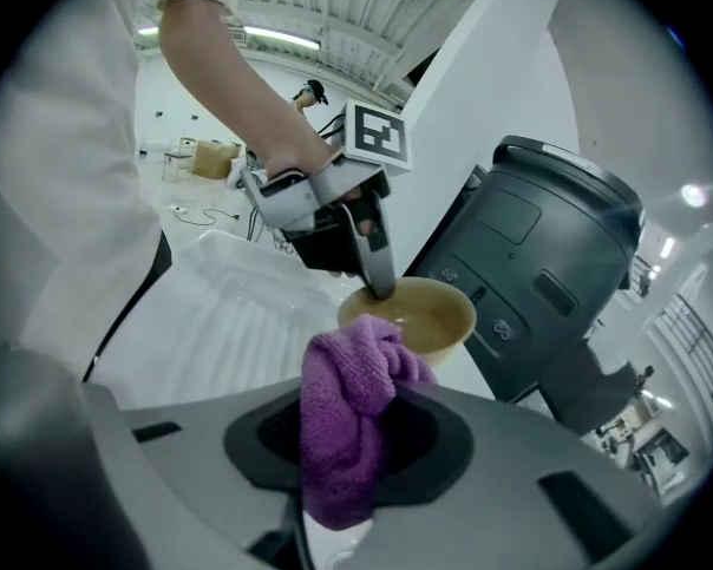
How far away from the viewer does pixel (419, 336) sit?
a) 167mm
b) 282mm
Answer:
a
distance pixel (197, 305) and pixel (419, 336)
a) 148mm
b) 416mm
c) 248mm
d) 88mm
Answer:
c
Does the gap between the lens and pixel (197, 305) exceed 80mm?
a) No
b) Yes
Answer:
b
Pixel (347, 166) or pixel (463, 241): which one is nearer the camera?
a) pixel (347, 166)
b) pixel (463, 241)
Answer:
a
Estimate how far from the lens pixel (215, 358) is.
a) 78mm
b) 140mm
Answer:
b
Depth of pixel (311, 139) from the viewer?
a) 78mm
b) 132mm
c) 224mm
Answer:
b
How far does pixel (347, 166) sit from pixel (311, 139)?
a) 25mm
b) 6mm
c) 12mm
d) 52mm
Answer:
d
